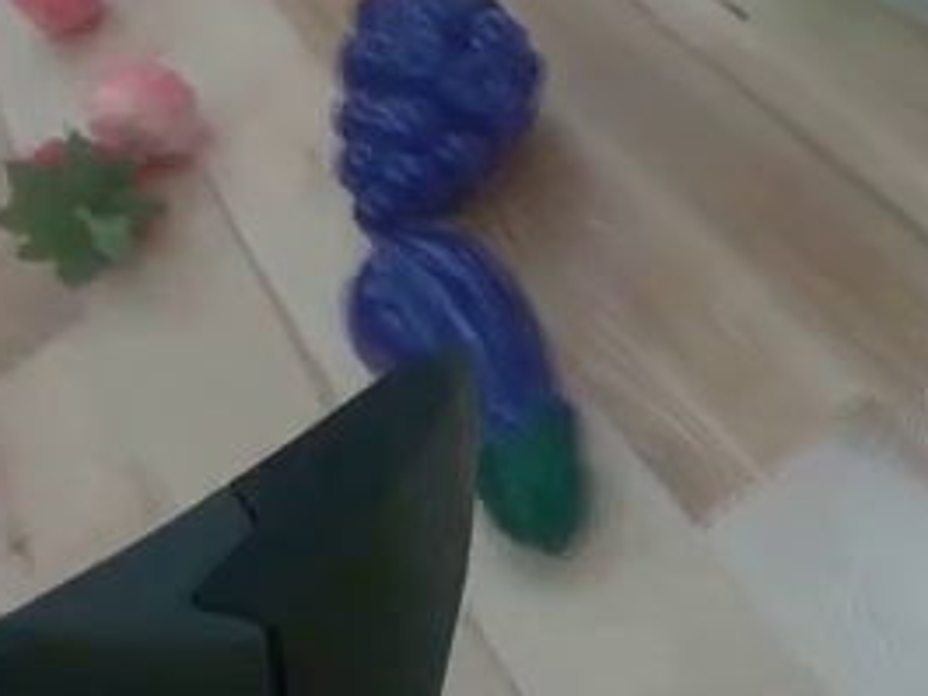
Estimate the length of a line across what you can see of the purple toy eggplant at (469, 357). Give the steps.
True size ≈ 6.9 cm
Endpoints: (376, 242), (583, 497)
Size in pixels = √((583 - 376)² + (497 - 242)²) = 328 px
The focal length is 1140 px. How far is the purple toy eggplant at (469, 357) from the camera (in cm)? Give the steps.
Distance from the camera = focal length · true size / size in pixels = 1140 · 6.9 / 328 = 24.0 cm
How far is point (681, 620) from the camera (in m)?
0.210
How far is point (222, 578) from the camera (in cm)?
6.2
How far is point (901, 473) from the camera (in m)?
0.217
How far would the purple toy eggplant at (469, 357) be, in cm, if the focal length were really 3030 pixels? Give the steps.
Distance from the camera = focal length · true size / size in pixels = 3030 · 6.9 / 328 = 63.7 cm
